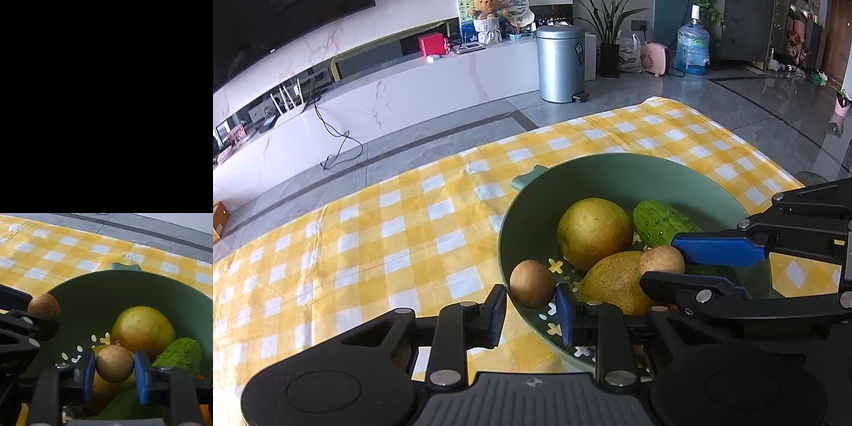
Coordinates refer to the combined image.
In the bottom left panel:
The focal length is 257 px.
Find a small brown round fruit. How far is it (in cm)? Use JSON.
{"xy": [44, 306], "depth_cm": 19.2}
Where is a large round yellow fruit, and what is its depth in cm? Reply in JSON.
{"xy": [143, 328], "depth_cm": 23.8}
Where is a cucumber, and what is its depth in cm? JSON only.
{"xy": [180, 352], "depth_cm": 19.6}
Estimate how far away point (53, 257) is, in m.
0.416
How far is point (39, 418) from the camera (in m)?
0.061
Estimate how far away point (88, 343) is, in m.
0.281
